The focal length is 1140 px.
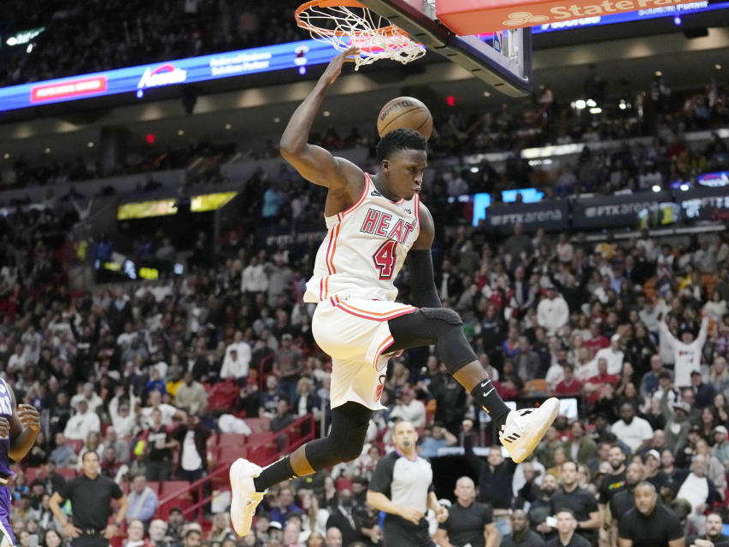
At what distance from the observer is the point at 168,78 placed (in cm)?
2851

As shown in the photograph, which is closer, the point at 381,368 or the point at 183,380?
the point at 381,368

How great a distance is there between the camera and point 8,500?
8208mm

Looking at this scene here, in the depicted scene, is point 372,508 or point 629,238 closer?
point 372,508

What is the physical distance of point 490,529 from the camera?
11.4 metres

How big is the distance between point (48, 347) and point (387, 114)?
18.9 metres

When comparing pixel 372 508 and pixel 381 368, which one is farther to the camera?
pixel 372 508

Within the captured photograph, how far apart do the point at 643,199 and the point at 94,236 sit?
16.5 meters

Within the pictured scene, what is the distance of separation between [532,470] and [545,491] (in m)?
1.08

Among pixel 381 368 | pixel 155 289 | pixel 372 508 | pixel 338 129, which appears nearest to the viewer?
pixel 381 368

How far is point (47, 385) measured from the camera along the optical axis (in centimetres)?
2263

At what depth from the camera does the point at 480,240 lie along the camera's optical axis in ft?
75.8

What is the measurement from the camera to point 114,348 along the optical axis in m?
23.8

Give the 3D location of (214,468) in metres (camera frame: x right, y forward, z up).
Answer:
(-2.38, 17.98, -3.08)

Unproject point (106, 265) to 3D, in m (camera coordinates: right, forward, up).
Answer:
(-7.02, 30.98, 0.22)

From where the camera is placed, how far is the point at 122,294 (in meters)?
25.6

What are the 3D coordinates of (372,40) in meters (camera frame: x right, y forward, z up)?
(0.05, 7.11, 1.46)

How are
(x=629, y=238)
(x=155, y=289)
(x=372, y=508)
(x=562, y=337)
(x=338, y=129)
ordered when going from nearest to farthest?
(x=372, y=508) → (x=562, y=337) → (x=629, y=238) → (x=155, y=289) → (x=338, y=129)

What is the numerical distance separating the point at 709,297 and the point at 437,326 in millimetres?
12820

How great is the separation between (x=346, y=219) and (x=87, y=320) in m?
19.9

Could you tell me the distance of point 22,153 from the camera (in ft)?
122

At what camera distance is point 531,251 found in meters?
21.4

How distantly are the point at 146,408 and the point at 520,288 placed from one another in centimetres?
680
